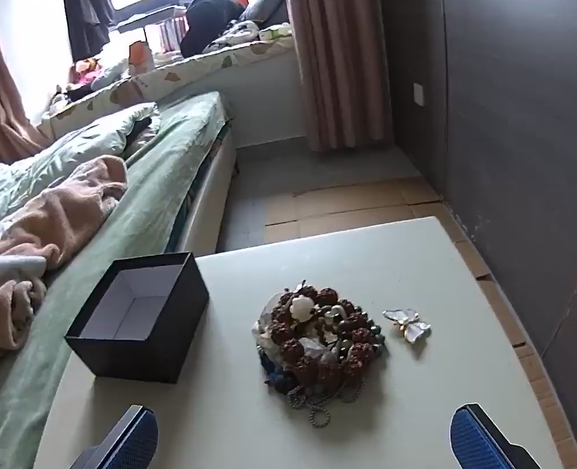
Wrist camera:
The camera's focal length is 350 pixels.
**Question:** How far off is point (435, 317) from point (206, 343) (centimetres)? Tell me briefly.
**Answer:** About 21 centimeters, straight-line.

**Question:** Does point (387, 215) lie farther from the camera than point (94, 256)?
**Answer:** Yes.

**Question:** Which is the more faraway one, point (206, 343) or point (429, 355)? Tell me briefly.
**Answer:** Point (206, 343) is deeper.

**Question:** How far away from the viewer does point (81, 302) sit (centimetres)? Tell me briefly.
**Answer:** It's about 41 centimeters away.

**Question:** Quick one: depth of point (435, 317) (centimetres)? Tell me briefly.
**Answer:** The camera is 28 centimeters from point (435, 317).

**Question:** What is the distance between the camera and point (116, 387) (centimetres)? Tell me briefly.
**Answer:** Around 28 centimeters.

